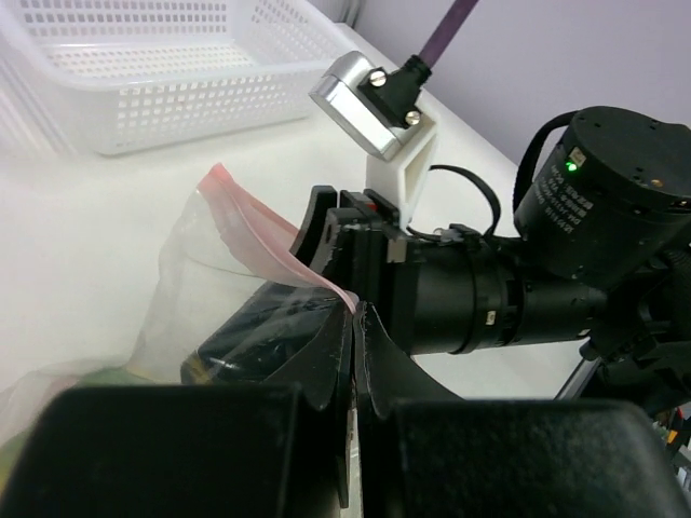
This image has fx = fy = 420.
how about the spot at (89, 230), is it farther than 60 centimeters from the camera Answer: Nope.
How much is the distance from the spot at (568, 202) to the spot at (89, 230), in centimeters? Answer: 36.2 centimeters.
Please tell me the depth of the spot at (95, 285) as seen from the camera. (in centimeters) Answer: 32.6 centimeters.
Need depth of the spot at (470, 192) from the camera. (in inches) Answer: 23.5 inches.
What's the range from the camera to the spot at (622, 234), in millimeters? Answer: 155 millimeters.
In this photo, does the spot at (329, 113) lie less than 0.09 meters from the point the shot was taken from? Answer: Nope.
